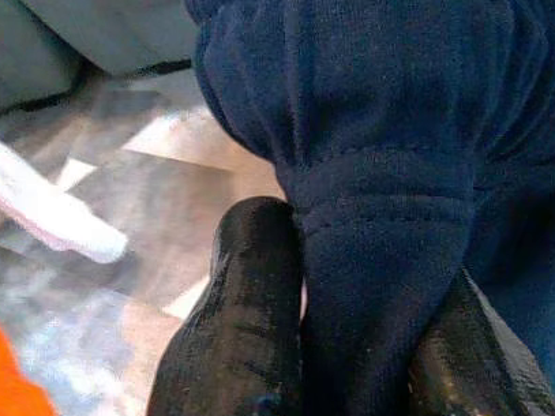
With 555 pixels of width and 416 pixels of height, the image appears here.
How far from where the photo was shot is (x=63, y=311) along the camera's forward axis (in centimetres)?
106.3

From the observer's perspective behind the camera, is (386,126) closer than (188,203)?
Yes

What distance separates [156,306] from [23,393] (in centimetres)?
24.9

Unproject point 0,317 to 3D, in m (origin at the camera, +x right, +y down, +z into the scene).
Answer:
(-0.559, 0.220, 1.121)

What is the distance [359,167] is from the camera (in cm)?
7.3

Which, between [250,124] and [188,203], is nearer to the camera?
[250,124]

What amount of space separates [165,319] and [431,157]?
93.6 cm

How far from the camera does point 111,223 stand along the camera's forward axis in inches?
44.89

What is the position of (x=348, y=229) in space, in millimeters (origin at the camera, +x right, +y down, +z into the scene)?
(9, 3, 70)

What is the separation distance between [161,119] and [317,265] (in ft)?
4.070

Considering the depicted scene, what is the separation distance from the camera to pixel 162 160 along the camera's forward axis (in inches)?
46.70

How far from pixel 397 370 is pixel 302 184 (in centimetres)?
2.8

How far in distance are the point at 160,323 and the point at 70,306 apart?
0.220 m

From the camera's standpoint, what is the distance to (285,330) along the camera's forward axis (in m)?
0.064

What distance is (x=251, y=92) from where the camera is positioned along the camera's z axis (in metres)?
0.081

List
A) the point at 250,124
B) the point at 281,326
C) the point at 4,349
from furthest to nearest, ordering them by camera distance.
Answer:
the point at 4,349
the point at 250,124
the point at 281,326

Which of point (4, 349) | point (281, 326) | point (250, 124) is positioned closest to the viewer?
point (281, 326)

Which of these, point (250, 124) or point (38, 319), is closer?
point (250, 124)

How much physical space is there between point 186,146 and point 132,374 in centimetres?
48.2

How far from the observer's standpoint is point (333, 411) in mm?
66

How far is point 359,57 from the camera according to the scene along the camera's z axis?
73 millimetres

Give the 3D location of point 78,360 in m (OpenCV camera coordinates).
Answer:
(-0.355, 0.272, 0.990)

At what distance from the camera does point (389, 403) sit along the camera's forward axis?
65mm
